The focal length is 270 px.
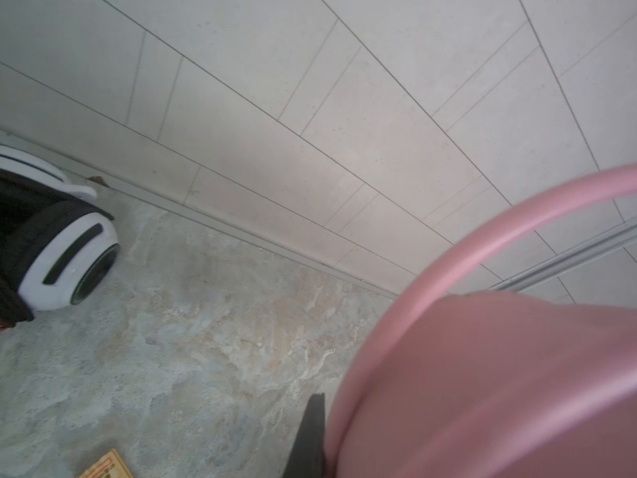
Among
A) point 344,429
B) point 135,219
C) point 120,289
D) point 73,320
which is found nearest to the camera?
point 344,429

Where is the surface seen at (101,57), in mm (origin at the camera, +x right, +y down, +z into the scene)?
(-243, -189, 319)

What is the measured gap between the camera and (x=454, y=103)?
1.238 ft

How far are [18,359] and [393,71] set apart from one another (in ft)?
1.590

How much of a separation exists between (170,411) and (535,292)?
84.0cm

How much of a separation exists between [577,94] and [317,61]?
14.39 inches

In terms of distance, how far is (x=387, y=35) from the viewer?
0.318m

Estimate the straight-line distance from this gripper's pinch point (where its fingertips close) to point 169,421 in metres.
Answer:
0.285

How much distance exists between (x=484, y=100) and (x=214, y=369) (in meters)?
0.499

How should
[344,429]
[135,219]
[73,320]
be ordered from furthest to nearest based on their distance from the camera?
1. [135,219]
2. [73,320]
3. [344,429]

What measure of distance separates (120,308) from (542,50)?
1.918 ft

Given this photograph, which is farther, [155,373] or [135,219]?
[135,219]

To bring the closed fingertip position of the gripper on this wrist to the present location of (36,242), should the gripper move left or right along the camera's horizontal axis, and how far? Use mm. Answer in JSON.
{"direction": "left", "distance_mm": 231}

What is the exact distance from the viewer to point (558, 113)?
39.2 cm

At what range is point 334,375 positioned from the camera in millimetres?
446

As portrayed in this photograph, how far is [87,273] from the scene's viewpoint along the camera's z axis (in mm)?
251

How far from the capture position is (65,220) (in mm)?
241

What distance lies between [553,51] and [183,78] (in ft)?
1.498

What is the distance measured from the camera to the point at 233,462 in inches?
11.74

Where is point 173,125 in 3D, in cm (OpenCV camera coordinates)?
(-19.7, -14.3, 37.8)

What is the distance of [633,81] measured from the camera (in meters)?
0.363

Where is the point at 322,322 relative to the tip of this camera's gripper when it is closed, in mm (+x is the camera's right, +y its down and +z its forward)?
(6, 92, 405)

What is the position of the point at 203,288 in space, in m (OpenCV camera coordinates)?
(-0.167, 0.068, 0.391)

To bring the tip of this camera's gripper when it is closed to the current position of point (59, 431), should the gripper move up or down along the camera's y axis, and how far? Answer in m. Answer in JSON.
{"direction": "down", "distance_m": 0.105}

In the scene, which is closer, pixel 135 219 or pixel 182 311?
pixel 182 311

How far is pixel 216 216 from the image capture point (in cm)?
49.1

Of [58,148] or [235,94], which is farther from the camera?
[58,148]
